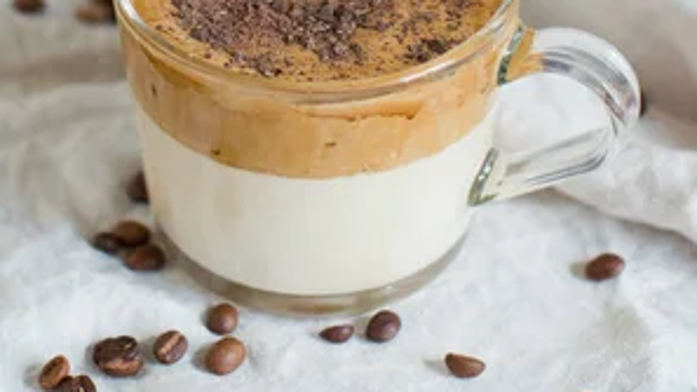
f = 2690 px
Whats the length of the white milk layer
Report lengths in centimeters. Leave out the unit.
Answer: 7
Give me the range from the camera to the cup rim. Report lengths in centimeters. Leave out the unit.
Answer: 59
